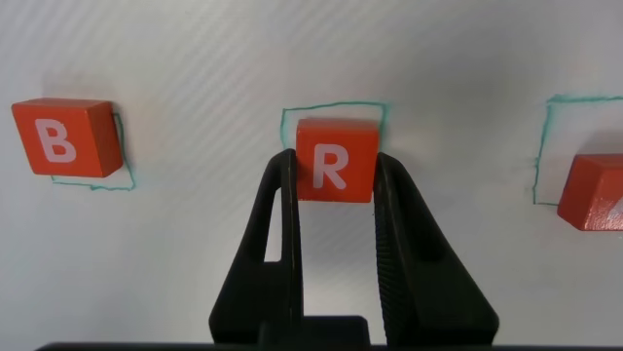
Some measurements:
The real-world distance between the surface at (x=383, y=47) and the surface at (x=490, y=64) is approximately 4 centimeters.
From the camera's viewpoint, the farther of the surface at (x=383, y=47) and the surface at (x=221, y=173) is the surface at (x=221, y=173).
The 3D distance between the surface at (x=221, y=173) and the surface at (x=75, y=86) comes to 7 centimeters.
